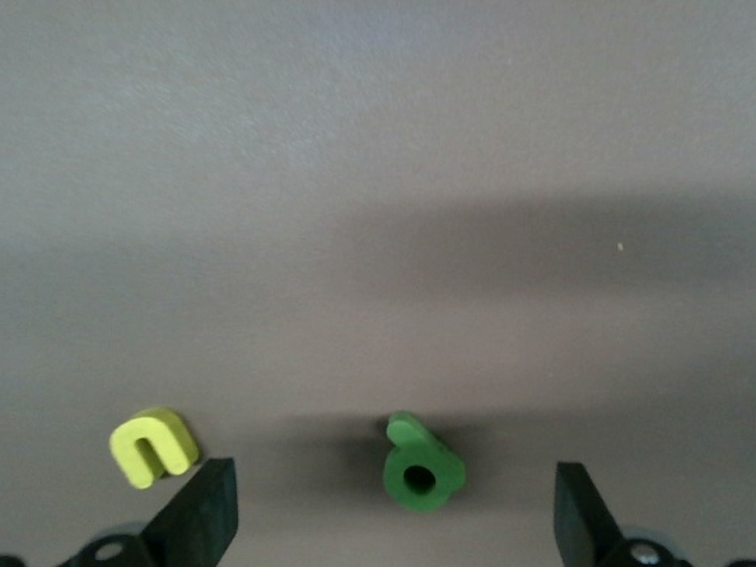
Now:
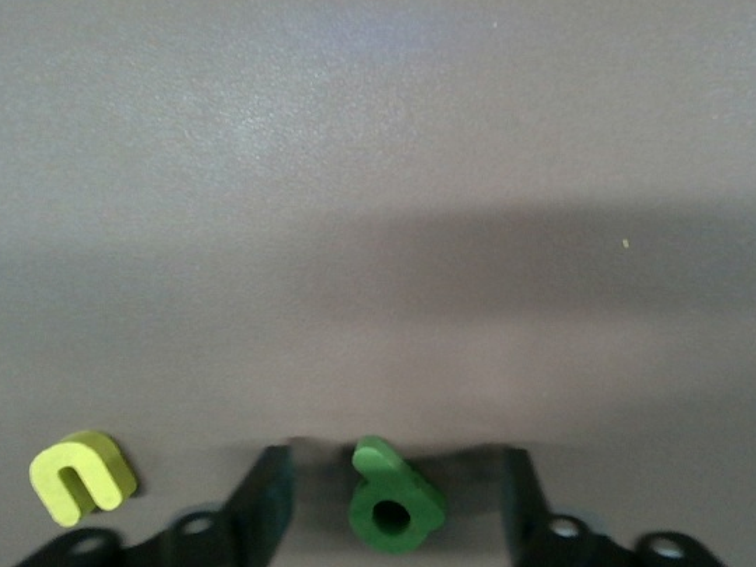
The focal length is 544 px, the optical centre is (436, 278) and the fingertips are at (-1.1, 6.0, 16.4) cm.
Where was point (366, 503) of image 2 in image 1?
[397, 467]
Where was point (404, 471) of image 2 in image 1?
[430, 441]
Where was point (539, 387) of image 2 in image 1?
[549, 363]
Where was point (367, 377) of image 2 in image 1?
[398, 360]
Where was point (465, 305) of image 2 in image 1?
[482, 293]
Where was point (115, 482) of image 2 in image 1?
[182, 451]
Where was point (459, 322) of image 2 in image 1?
[478, 309]
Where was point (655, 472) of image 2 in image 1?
[648, 438]
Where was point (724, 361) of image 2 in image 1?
[710, 340]
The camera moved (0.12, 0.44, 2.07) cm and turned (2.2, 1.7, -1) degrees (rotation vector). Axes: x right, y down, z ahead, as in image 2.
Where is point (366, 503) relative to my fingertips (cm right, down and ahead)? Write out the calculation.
In image 1: (397, 467)
Lens distortion: small
With the camera's turn undone = (397, 467) rotated by (-2.2, -1.7, 1) degrees = (377, 490)
Shift in y = 490 - 503 = -13 px
Pixels from centre = 490 - 278 = 212 px
Depth = (focal length · move down - pixels from centre · move ahead) / shift = (544 · 0.44 - 212 · 2.07) / (-13) = (239.36 - 438.84) / (-13) = -199.48 / (-13) = 15.3 cm
Right of the camera = (x - centre x) · depth / focal length = (366 - 436) · 15.3 / 544 = -2.0 cm
Down from the camera = (y - centre y) · depth / focal length = (503 - 278) · 15.3 / 544 = 6.3 cm
Offset = (right, down, depth) - fingertips = (-2.0, 6.3, 15.3) - (-1.1, 6.0, 16.4) = (-0.9, 0.3, -1.1) cm
Is that point where the fingertips would close? yes
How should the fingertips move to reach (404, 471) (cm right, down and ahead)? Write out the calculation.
In image 1: (430, 441)
Lens distortion: small
With the camera's turn undone = (430, 441) rotated by (-2.2, -1.7, 1) degrees = (411, 464)
Shift in x = 411 - 404 = 7 px, too small to triangulate
Depth by eye ≈ 15.3 cm
Right of the camera = (x - centre x) · depth / focal length = (404 - 436) · 15.3 / 544 = -0.9 cm
Down from the camera = (y - centre y) · depth / focal length = (471 - 278) · 15.3 / 544 = 5.4 cm
Offset = (right, down, depth) - fingertips = (-0.9, 5.4, 15.3) - (-1.1, 6.0, 16.4) = (0.2, -0.6, -1.1) cm
Is that point where the fingertips would close? yes
